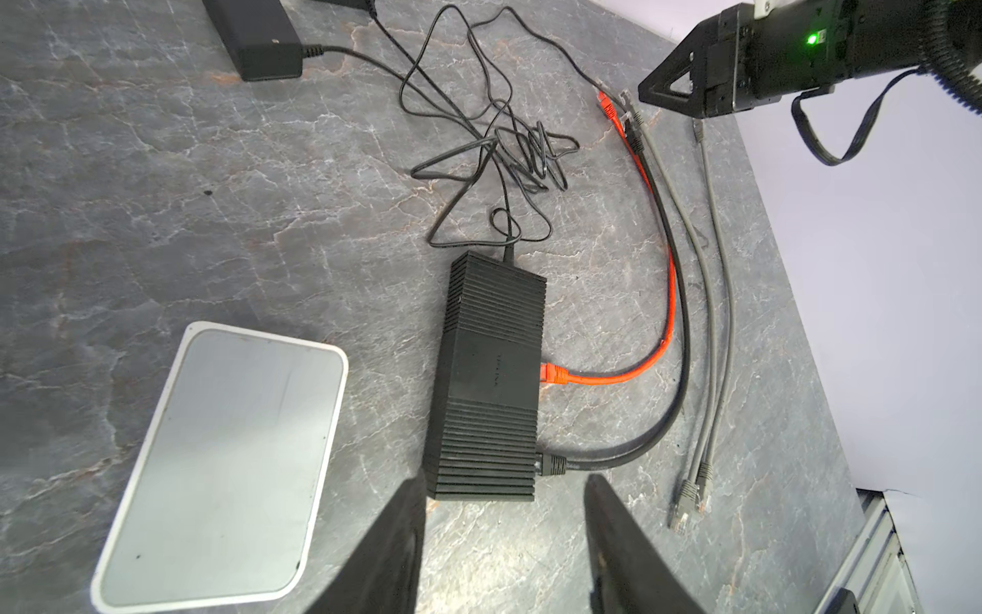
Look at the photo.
The horizontal direction the flat white box at x=223, y=467 must move in the image to reach the black switch is right.
Judged by distance to the camera, the flat white box at x=223, y=467 versus the black switch is closer.
The way the black switch must go, vertically in the frame, to land at the flat white box at x=223, y=467 is down.
